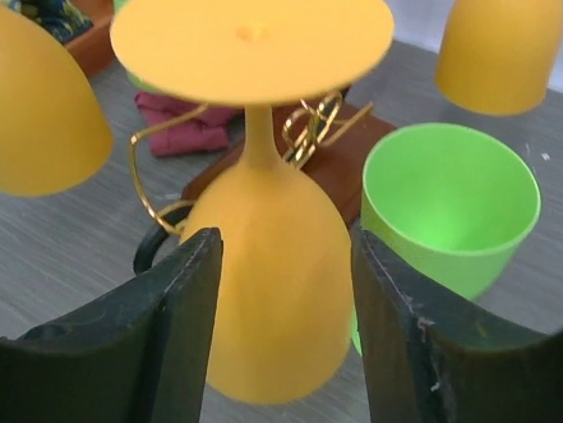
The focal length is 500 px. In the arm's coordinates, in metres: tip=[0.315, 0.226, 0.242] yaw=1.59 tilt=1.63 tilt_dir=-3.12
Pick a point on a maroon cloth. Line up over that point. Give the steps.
Maroon cloth: at (203, 134)
Where the gripper would land: (284, 239)
Gap right in the picture: about -0.085 m
Gap up in the picture: about 0.272 m
Picture right, in the arm's axes = (cos(yaw), sin(yaw)) = (cos(1.59), sin(1.59)) = (-0.019, 1.000)
Picture up, in the arm's axes = (-sin(yaw), cos(yaw)) = (-1.000, -0.019)
Move = gap right * picture right + gap up * picture up = -0.085 * (-0.019, 1.000) + 0.272 * (-1.000, -0.019) = (-0.270, -0.090) m
Goal = tip + move = (0.315, 0.226) + (-0.270, -0.090) = (0.045, 0.136) m
Length of the move = sqrt((-0.270)^2 + (-0.090)^2) = 0.285 m
Lined up before moving (within 0.02 m)? 0.285 >= 0.02, so no
